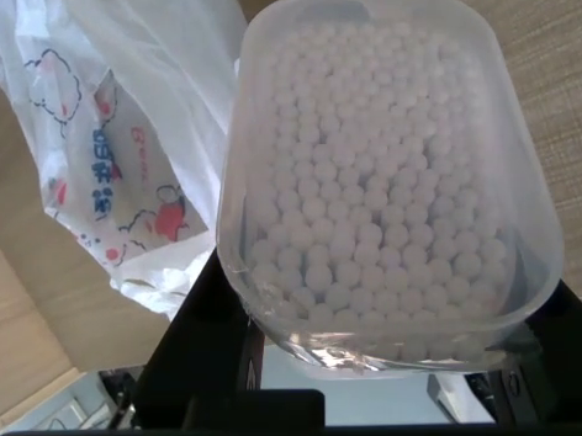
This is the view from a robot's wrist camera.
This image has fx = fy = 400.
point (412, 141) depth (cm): 9.5
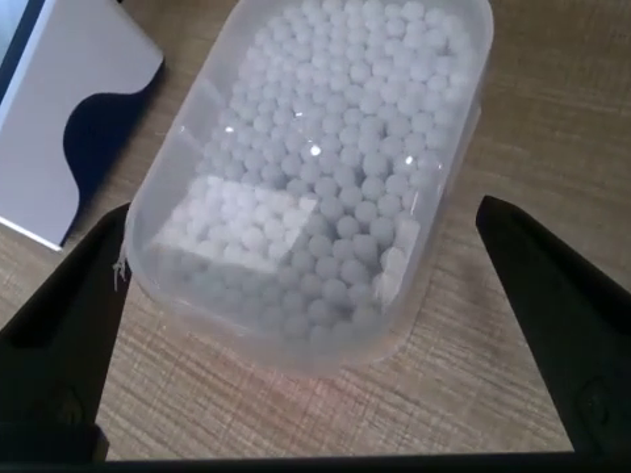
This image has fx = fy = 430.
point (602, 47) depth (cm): 17.1
